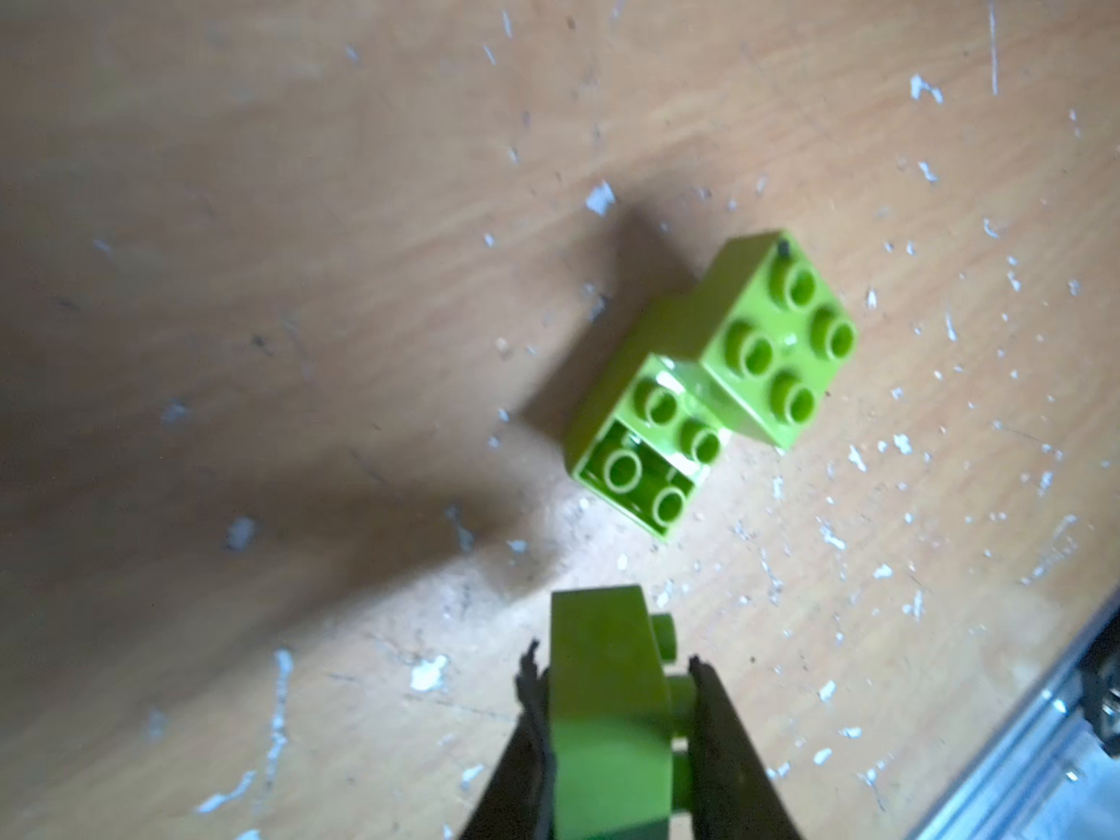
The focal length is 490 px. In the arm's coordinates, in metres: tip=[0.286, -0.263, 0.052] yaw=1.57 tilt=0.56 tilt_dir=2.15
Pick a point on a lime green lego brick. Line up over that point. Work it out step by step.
Lime green lego brick: at (613, 690)
Where the gripper would land: (619, 688)
Offset right in the picture ≈ -0.009 m
Offset up in the picture ≈ 0.013 m
Picture right, in the arm's axes = (cos(yaw), sin(yaw)) = (cos(1.57), sin(1.57)) = (0.001, 1.000)
Picture up, in the arm's axes = (-sin(yaw), cos(yaw)) = (-1.000, 0.001)
Move = offset right × picture right + offset up × picture up = -0.009 × (0.001, 1.000) + 0.013 × (-1.000, 0.001) = (-0.013, -0.009) m
Target = tip + move = (0.286, -0.263) + (-0.013, -0.009) = (0.273, -0.272) m
Distance to move = √((-0.013)² + (-0.009)²) = 0.016 m
Lined up before the move (within 0.02 m)? 0.016 < 0.02, so yes
